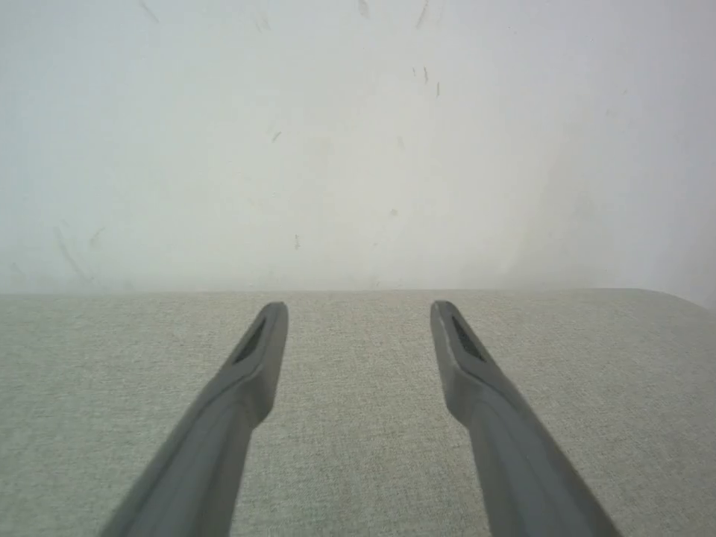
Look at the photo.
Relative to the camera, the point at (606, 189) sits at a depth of 50.9 cm.
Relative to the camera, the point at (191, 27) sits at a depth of 31.4 cm.
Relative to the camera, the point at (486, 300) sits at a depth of 35.7 cm.
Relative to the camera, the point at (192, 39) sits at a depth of 32.0 cm.
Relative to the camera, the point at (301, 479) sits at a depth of 18.5 cm.
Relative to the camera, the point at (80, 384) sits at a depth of 22.7 cm.
